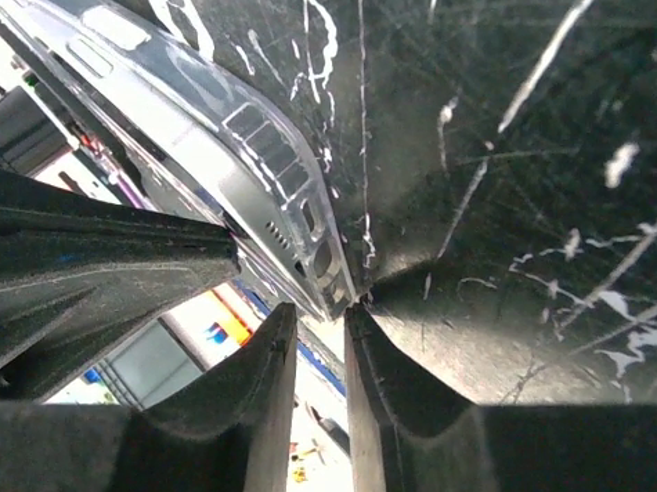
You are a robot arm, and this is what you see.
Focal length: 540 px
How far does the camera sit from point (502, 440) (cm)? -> 3 cm
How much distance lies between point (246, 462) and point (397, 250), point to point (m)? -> 0.05 m
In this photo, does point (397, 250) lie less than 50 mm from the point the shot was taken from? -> No
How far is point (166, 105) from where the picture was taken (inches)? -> 4 in
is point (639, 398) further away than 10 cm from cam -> No
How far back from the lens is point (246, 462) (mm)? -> 65 mm
